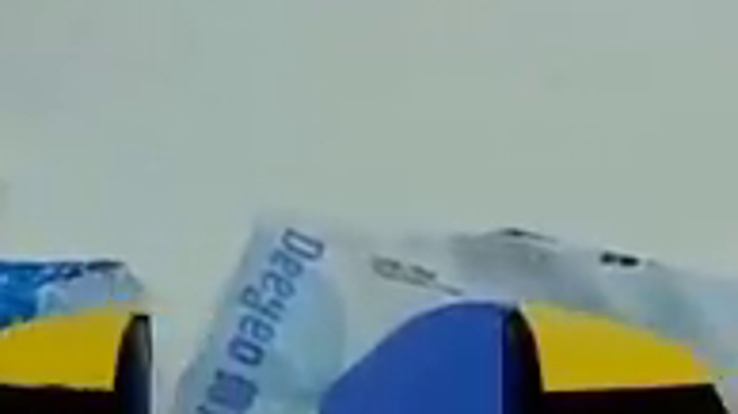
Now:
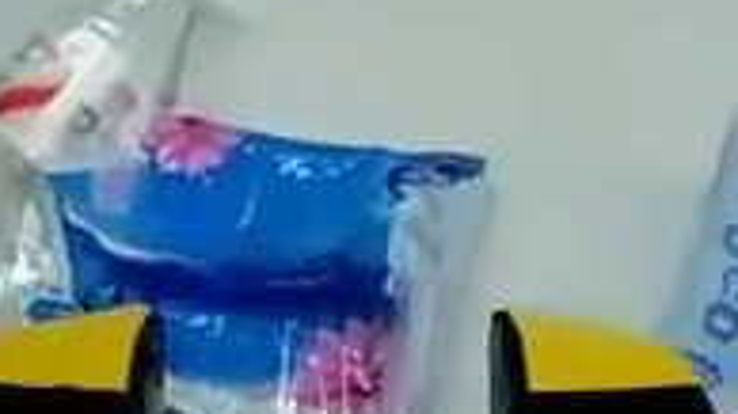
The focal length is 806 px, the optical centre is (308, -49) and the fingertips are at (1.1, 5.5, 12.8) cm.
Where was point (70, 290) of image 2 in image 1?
out of view
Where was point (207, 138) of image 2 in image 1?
out of view
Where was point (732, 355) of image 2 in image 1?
[262, 376]
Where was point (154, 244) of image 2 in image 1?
out of view
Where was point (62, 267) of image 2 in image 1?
out of view
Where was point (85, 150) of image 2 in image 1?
out of view
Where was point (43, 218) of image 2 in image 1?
out of view
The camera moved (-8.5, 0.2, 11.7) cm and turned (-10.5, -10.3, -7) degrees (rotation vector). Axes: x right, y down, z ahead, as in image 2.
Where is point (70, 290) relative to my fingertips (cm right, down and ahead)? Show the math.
In image 1: out of view, so can't triangulate
Depth: about 23.7 cm
Right of the camera: about -7.7 cm
Down from the camera: about 11.0 cm
Offset = (right, down, depth) - fingertips = (-7.7, 11.0, 23.7) - (1.1, 5.5, 12.8) = (-8.8, 5.5, 10.9) cm
If I closed now, would that point be between the fingertips? no
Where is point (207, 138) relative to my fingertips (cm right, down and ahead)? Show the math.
In image 1: out of view, so can't triangulate
Depth: about 28.5 cm
Right of the camera: about -3.7 cm
Down from the camera: about 6.8 cm
Offset = (right, down, depth) - fingertips = (-3.7, 6.8, 28.5) - (1.1, 5.5, 12.8) = (-4.8, 1.3, 15.7) cm
If I closed now, would that point be between the fingertips? no
